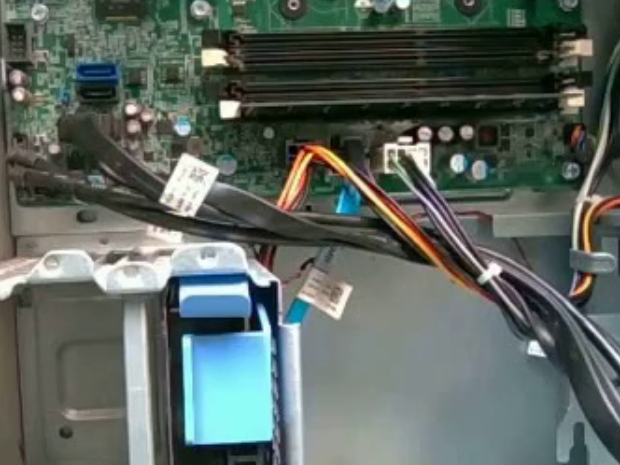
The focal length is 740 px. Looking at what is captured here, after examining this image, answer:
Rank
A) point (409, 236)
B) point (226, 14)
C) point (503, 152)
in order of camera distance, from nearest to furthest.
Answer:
point (409, 236) → point (226, 14) → point (503, 152)

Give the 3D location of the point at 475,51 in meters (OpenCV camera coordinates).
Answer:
(0.068, -0.075, 0.317)

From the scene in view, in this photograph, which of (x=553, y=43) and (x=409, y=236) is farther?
(x=553, y=43)

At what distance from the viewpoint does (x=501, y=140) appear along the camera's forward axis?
327 mm

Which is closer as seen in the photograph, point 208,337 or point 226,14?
point 208,337

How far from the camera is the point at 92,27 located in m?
0.297

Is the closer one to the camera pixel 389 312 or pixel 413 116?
pixel 413 116

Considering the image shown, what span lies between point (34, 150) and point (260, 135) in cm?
9.3

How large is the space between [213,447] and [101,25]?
19.4cm

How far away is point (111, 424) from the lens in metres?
0.317

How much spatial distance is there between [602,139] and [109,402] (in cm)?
24.1

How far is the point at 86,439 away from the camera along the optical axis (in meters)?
0.316

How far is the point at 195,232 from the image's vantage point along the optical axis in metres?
0.252

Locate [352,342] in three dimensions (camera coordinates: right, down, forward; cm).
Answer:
(1.8, 5.0, 34.0)

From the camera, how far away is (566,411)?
29.2 cm

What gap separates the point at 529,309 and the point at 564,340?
0.065ft

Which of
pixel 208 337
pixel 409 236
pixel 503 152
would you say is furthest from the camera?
pixel 503 152

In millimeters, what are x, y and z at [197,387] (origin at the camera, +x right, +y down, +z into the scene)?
(-27, 36, 171)

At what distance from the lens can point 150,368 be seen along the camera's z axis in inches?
6.85

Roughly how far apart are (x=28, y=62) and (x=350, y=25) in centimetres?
13.3

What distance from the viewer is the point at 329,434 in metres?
0.340

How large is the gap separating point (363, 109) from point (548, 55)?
8.1 cm

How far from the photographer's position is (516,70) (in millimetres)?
319
